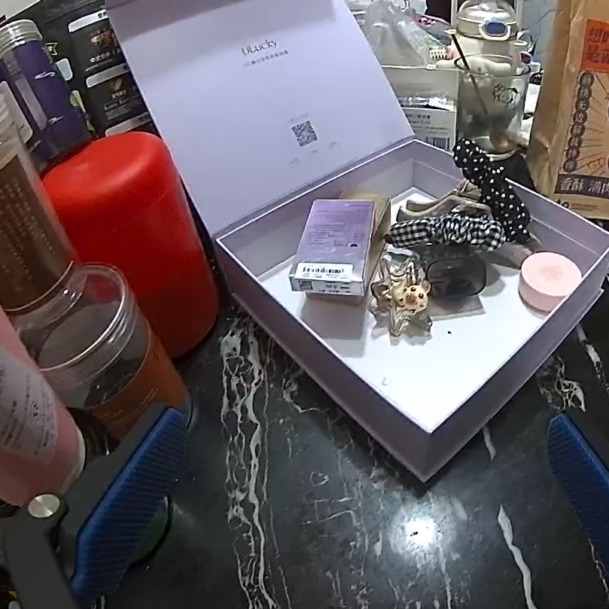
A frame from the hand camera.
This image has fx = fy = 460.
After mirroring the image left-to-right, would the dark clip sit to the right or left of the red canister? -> left
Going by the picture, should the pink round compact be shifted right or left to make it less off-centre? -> left
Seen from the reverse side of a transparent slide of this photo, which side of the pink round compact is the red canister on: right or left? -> right
